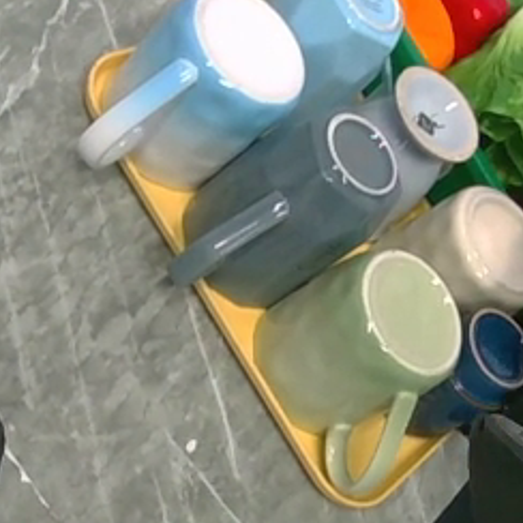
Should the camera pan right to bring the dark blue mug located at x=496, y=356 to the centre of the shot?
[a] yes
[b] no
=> [a]
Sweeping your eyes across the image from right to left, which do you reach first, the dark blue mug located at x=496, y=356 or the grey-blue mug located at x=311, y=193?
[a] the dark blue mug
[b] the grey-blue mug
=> [a]
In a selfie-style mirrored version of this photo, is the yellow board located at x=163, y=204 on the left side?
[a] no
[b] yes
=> [a]
